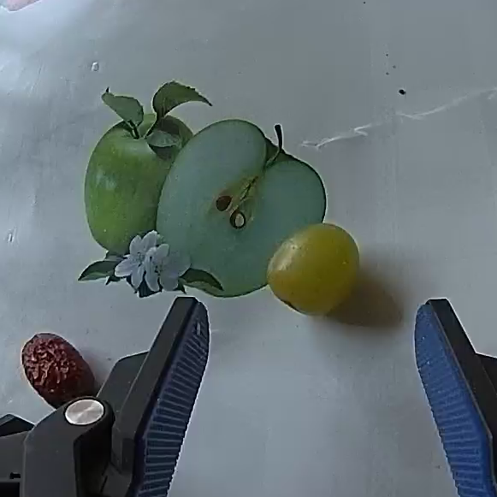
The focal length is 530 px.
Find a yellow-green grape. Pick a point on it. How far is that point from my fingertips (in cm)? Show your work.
Where the fingertips would meet: pixel (312, 319), depth ≈ 12.9 cm
Yellow-green grape: pixel (310, 271), depth ≈ 14.0 cm
Ahead = object depth − fingertip depth = 14.0 − 12.9 = 1.1 cm
Right of the fingertips ≈ 0.0 cm
Down from the fingertips ≈ -1.0 cm
Straight-line distance = √(ahead² + right² + down²) = √(1.1² + 0.0² + (-1.0)²) = 1.5 cm
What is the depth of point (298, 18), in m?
0.197
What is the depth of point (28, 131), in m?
0.202
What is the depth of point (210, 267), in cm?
16.4
